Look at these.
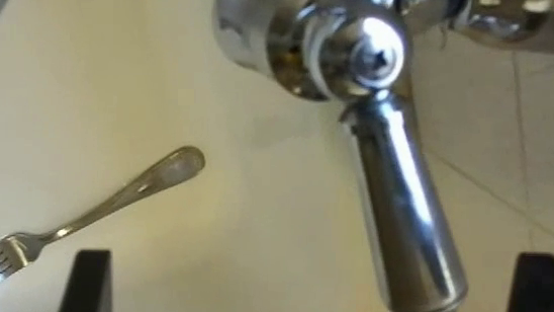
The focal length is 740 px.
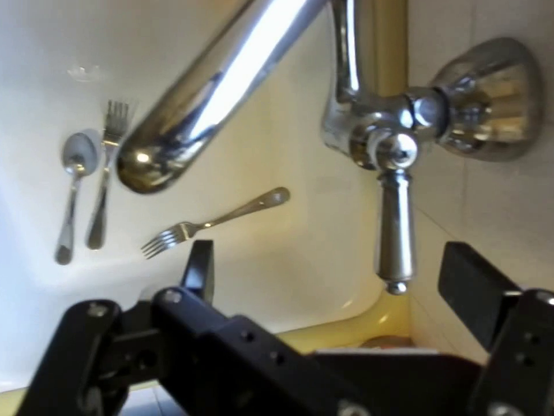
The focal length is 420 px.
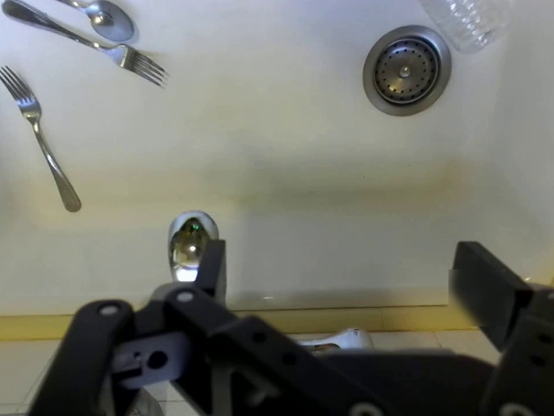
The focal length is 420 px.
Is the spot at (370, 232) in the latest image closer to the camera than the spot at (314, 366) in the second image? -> no
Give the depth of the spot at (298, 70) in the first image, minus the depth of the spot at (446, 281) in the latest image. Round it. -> -35 cm
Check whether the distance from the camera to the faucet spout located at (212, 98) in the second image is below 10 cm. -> no
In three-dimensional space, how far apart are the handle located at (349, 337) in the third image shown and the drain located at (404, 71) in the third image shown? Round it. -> approx. 37 cm
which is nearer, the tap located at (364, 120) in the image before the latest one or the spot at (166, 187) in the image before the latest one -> the spot at (166, 187) in the image before the latest one
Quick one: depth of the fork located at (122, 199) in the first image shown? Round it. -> approx. 54 cm
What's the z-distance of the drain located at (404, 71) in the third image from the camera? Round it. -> approx. 56 cm
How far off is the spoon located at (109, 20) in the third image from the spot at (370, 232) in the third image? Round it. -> approx. 44 cm
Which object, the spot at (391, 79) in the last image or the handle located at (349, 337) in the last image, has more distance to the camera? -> the spot at (391, 79) in the last image
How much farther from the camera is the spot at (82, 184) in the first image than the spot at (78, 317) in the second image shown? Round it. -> 43 cm
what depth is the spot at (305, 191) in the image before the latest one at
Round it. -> approx. 58 cm
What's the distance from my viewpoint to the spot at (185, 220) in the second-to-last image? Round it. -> approx. 58 cm
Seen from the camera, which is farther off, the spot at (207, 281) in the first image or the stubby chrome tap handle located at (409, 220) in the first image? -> the spot at (207, 281) in the first image
